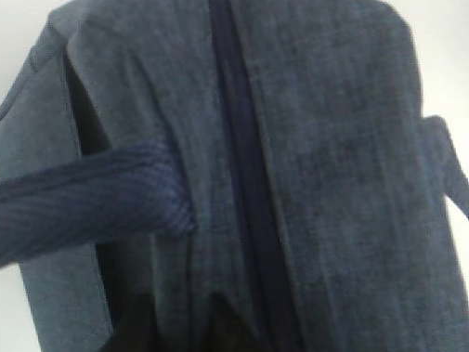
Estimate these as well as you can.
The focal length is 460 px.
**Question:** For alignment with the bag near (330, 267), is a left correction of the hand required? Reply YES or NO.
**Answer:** NO

